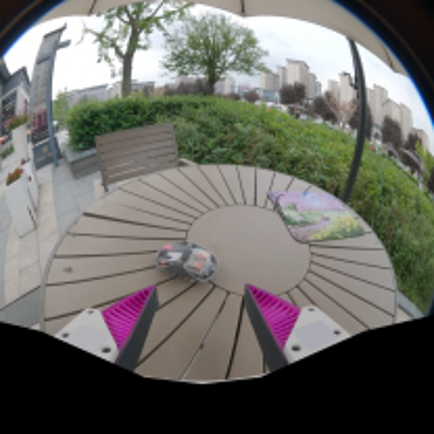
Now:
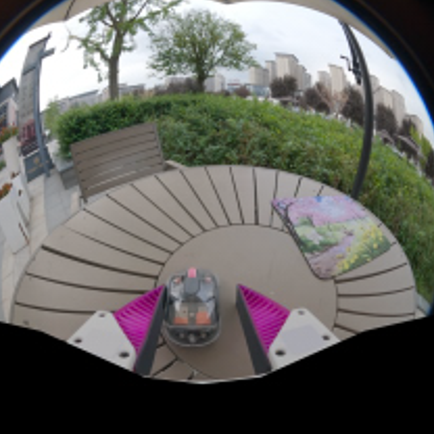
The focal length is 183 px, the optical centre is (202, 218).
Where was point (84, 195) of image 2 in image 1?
[105, 182]
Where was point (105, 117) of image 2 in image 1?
[117, 113]
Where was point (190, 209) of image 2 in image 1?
[208, 193]
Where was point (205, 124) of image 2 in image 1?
[214, 126]
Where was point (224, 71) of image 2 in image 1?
[235, 75]
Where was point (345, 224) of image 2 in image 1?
[323, 212]
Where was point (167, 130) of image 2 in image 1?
[178, 130]
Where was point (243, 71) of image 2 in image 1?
[253, 77]
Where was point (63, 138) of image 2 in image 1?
[76, 130]
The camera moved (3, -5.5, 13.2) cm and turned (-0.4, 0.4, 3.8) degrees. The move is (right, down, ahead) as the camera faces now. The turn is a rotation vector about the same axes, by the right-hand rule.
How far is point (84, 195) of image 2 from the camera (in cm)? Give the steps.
Match in image 1: (105, 182)
Lens distortion: too large to triangulate
Depth by eye ~ 77.6 cm
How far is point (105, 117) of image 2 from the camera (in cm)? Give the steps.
Match in image 1: (117, 113)
Lens distortion: too large to triangulate
Depth by eye ~ 252.0 cm
